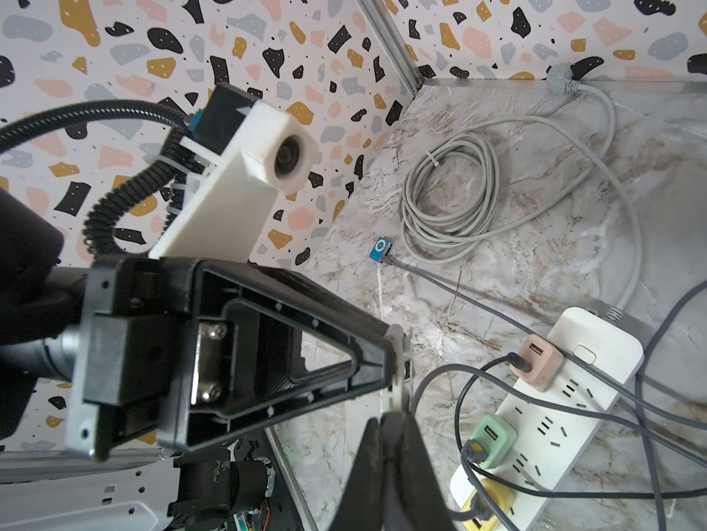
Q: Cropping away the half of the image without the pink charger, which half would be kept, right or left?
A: right
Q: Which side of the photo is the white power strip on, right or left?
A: right
